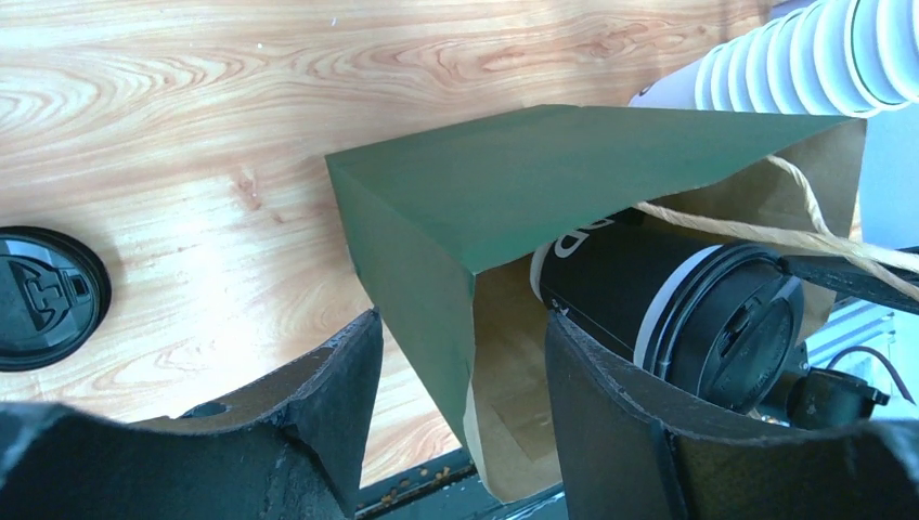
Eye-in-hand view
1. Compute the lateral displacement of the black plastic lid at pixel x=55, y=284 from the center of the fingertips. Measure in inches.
left by 10.8 inches
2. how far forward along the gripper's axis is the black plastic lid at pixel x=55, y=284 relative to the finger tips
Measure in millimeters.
approximately 102 millimeters
